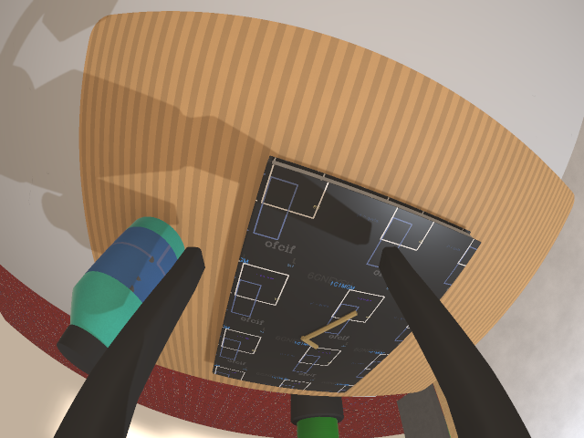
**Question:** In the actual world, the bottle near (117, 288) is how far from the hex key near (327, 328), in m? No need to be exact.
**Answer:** ~0.15 m

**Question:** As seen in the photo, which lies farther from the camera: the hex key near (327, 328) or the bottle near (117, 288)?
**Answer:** The hex key

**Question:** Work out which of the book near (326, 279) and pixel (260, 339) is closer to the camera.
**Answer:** The book near (326, 279)

